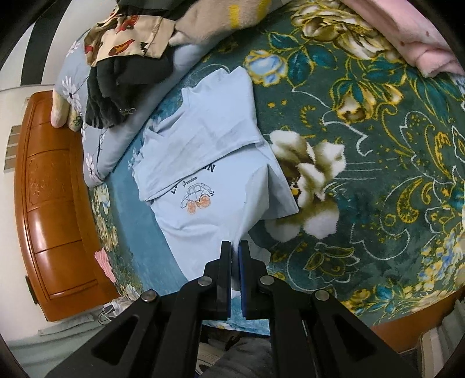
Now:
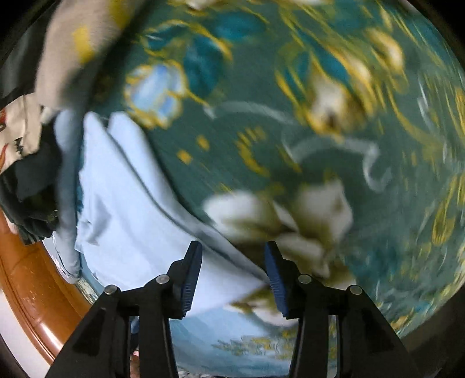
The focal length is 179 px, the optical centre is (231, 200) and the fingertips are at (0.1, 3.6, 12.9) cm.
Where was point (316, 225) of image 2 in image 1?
[325, 164]
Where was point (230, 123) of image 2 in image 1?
[301, 99]
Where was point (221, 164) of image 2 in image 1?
[289, 116]
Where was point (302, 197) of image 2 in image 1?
[322, 146]
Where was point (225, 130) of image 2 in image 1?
[298, 101]
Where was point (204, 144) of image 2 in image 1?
[284, 103]
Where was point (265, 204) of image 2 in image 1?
[303, 142]
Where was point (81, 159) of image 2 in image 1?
[187, 80]
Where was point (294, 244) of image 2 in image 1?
[310, 171]
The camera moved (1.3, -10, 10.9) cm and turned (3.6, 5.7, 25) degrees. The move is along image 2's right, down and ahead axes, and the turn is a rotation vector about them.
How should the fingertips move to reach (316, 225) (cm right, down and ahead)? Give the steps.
Match in image 1: (325, 164)
Lens distortion: too large to triangulate
Depth ≈ 12.4 cm
Right of the camera ≈ 6.4 cm
Down from the camera ≈ 1.9 cm
Offset = (right, down, depth) − fingertips = (6.4, 1.9, 12.4) − (0.1, 3.6, 12.9) = (6.3, -1.7, -0.5) cm
Between the fingers? no
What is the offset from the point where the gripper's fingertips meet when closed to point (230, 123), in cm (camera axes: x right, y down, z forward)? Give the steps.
Match in image 1: (301, 99)
Lens distortion: too large to triangulate
Depth ≈ 12.2 cm
Right of the camera ≈ -0.1 cm
Down from the camera ≈ -5.6 cm
Offset = (right, down, depth) − fingertips = (-0.1, -5.6, 12.2) − (0.1, 3.6, 12.9) = (-0.2, -9.2, -0.7) cm
Between the fingers? no
